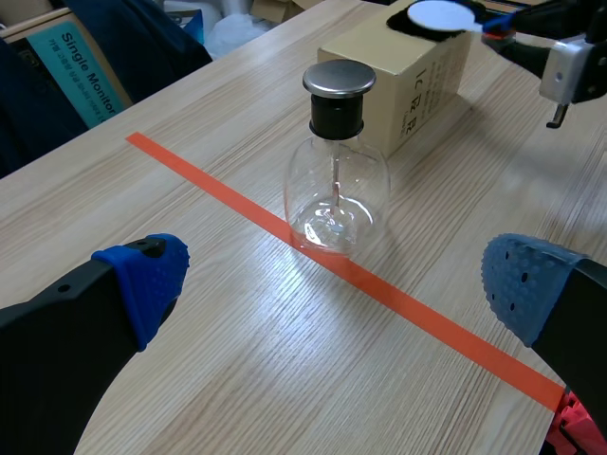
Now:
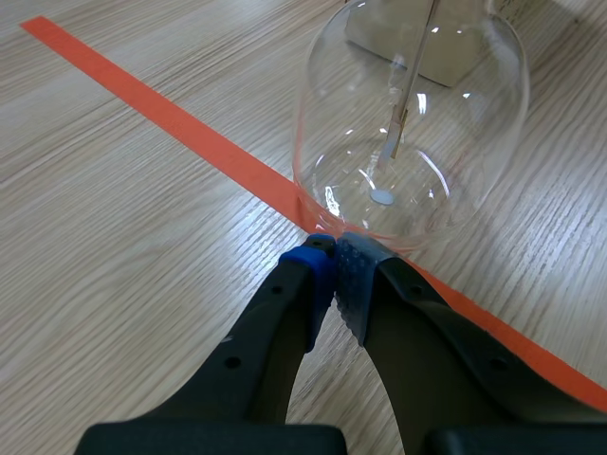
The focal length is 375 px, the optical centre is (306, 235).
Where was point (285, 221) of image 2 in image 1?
[284, 244]
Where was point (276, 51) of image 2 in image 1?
[278, 144]
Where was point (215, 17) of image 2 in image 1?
[241, 124]
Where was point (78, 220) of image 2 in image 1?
hidden
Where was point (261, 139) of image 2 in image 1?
[271, 199]
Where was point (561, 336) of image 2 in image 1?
[426, 292]
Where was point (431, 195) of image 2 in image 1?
[364, 225]
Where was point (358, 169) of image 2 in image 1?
[323, 213]
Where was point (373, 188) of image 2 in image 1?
[332, 223]
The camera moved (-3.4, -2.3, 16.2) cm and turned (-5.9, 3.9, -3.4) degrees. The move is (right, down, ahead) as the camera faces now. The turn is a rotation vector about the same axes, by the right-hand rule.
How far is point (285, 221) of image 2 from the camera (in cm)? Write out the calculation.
Match in image 1: (284, 244)
Lens distortion: small
Corrected for the turn = (284, 244) rotated by (5.9, -3.9, 3.4) degrees = (259, 203)
Parallax in x = 259 - 285 = -26 px
Pixels from centre = 259 - 306 = -47 px
Depth = (focal length * move right - pixels from centre * move ahead) / parallax = (375 * (-3.4) - (-47) * 16.2) / (-26) = (-1275 - (-761.4)) / (-26) = -513.6 / (-26) = 19.8 cm
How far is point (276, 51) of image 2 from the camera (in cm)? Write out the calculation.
Match in image 1: (278, 144)
Lens distortion: small
Corrected for the turn = (278, 144) rotated by (5.9, -3.9, 3.4) degrees = (258, 99)
Parallax in y = 99 - 51 = 48 px
Pixels from centre = 99 - 235 = -136 px
Depth = (focal length * move down - pixels from centre * move ahead) / parallax = (375 * (-2.3) - (-136) * 16.2) / 48 = (-862.5 - (-2203.2)) / 48 = 1340.7 / 48 = 27.9 cm
